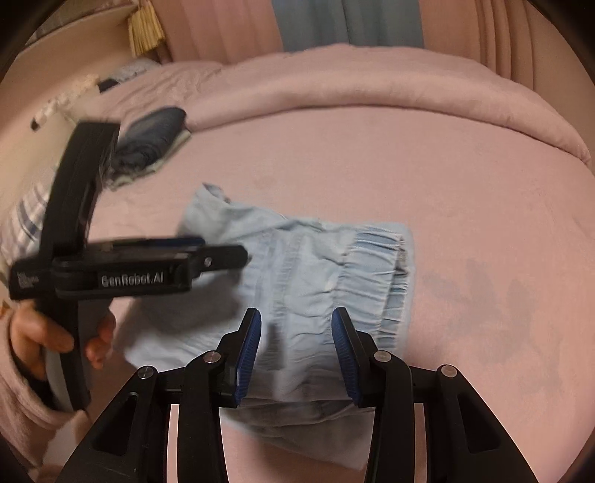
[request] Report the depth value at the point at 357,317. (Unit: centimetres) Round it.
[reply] I'd say 13 centimetres.
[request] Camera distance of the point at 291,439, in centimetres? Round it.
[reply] The depth is 11 centimetres.
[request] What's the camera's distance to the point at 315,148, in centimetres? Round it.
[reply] It's roughly 33 centimetres from the lens.
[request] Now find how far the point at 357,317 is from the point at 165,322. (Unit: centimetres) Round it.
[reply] approx 15 centimetres
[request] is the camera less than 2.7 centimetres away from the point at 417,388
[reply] No
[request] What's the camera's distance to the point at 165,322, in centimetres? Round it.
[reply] I'd estimate 17 centimetres.
